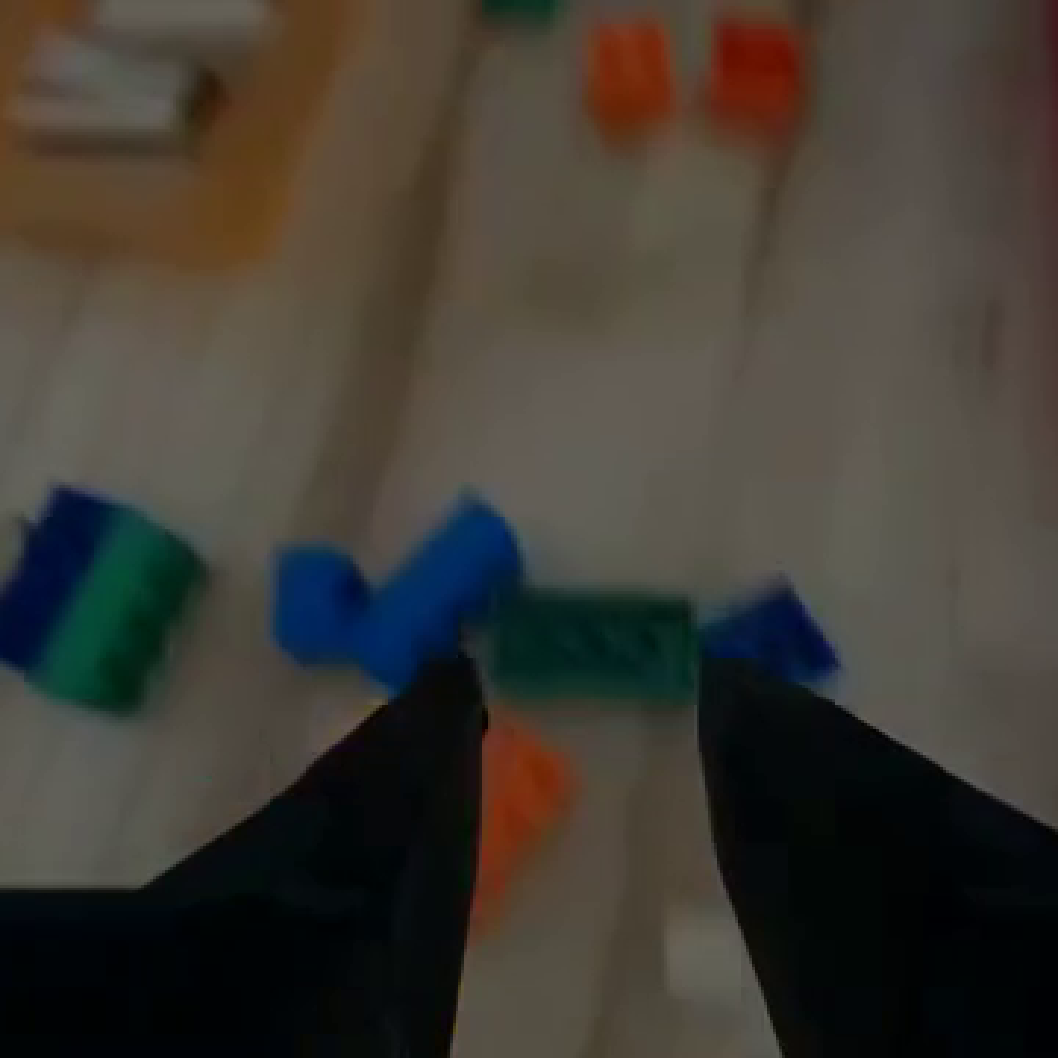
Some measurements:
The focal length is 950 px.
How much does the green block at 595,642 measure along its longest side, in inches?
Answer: 2.6
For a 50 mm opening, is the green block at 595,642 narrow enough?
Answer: yes
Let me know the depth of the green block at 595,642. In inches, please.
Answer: 11.8
